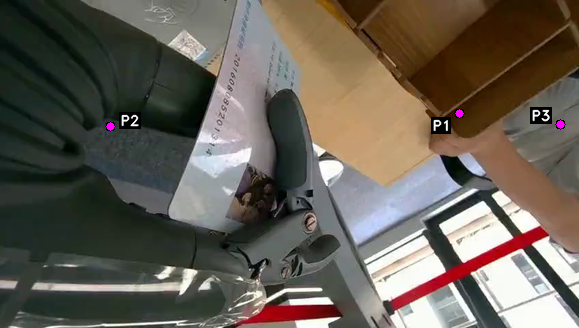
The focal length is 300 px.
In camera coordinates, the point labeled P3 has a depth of 63.9 cm.
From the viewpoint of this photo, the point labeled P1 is 25.2 cm away.
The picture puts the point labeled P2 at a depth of 112.6 cm.
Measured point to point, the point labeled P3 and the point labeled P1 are 59.3 cm apart.
